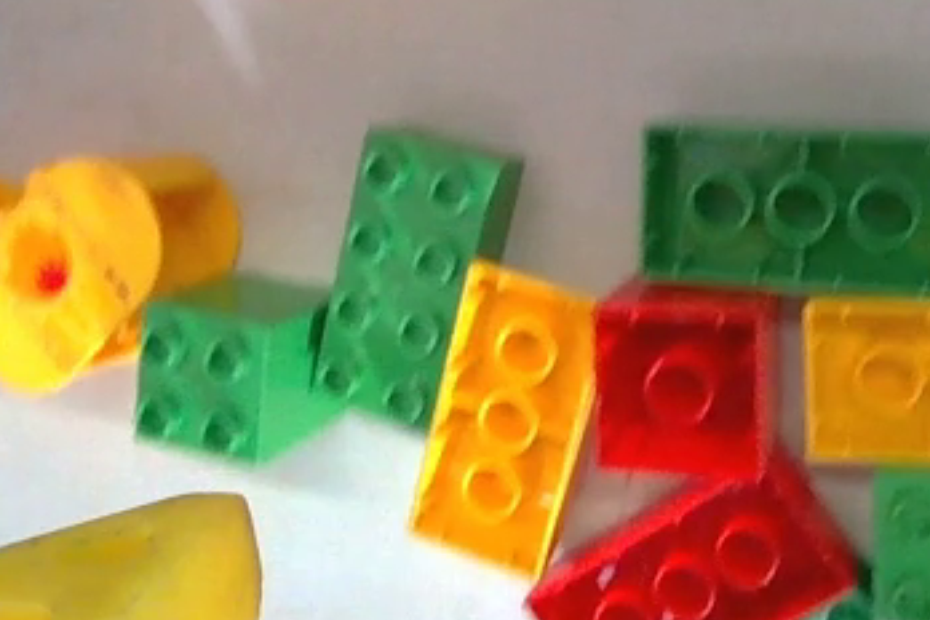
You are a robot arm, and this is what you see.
Going to the orange-yellow brick at (917, 380) and then back again, does the gripper move leftward first, in the camera's view? no
If a line-scan sensor read this frame column by column starting from the right edge, which would it capture first, the green lego at (431, 201) or the orange-yellow brick at (917, 380)? the orange-yellow brick
